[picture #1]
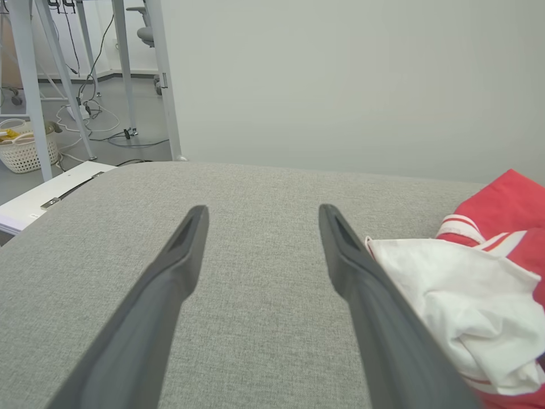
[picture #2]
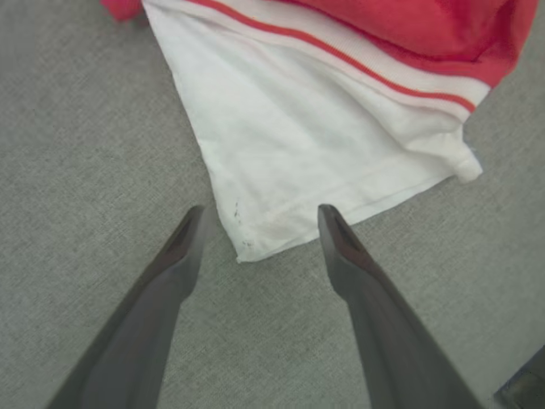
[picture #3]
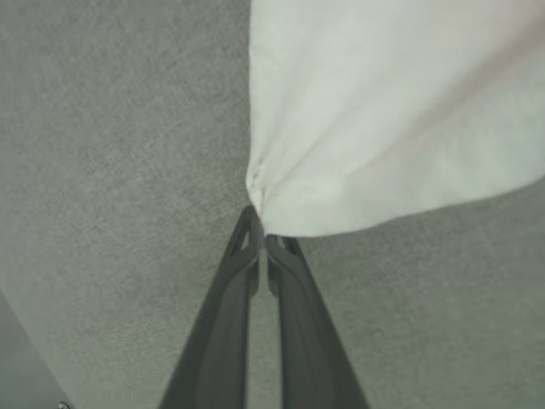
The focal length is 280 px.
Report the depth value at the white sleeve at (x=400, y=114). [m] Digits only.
0.093

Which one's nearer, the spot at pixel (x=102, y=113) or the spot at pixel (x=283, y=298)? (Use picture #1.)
spot at pixel (x=283, y=298)

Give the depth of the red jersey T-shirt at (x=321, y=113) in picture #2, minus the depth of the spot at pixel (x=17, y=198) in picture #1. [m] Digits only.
-0.527

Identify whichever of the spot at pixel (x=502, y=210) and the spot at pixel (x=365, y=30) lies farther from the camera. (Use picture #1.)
spot at pixel (x=365, y=30)

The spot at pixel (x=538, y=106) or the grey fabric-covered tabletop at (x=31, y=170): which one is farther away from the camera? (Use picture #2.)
spot at pixel (x=538, y=106)

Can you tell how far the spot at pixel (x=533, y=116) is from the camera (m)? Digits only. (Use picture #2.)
0.153

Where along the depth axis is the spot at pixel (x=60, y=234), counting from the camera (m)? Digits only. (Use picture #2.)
0.130

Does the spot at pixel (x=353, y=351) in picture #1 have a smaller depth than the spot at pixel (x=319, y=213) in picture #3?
no

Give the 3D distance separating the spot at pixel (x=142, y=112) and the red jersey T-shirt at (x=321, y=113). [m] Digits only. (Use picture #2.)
0.087

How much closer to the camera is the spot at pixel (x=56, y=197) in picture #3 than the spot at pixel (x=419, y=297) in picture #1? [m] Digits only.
0.052

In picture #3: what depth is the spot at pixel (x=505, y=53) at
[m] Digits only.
0.081

